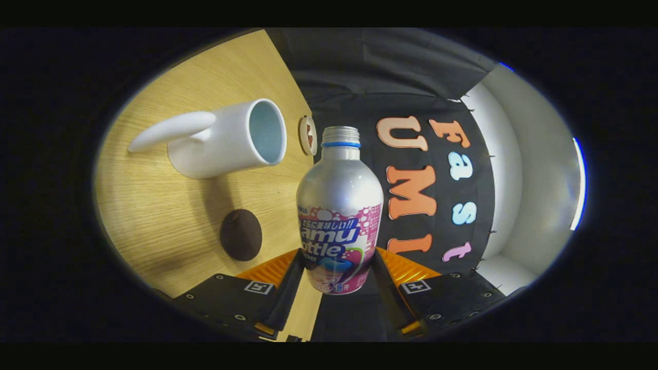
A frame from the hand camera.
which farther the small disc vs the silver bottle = small disc
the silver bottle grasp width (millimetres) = 58
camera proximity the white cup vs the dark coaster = white cup
